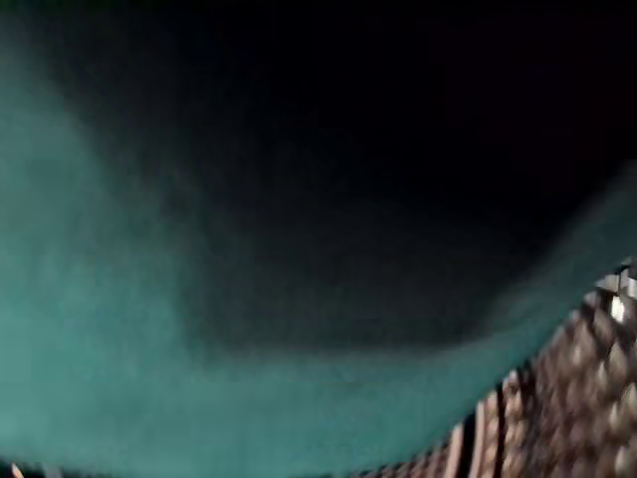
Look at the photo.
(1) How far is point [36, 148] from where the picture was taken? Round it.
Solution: 4 cm
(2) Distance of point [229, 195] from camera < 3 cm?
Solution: no
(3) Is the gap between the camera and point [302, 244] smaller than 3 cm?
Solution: no
